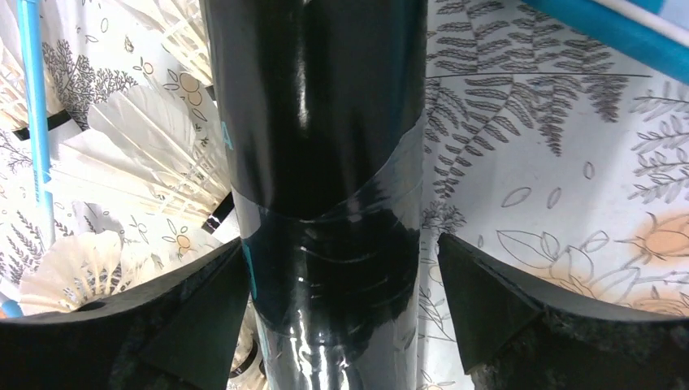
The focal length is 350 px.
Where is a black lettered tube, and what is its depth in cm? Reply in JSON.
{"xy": [319, 60], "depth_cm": 7.8}
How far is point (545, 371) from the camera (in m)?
0.069
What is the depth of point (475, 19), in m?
0.121
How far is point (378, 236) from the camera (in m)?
0.100
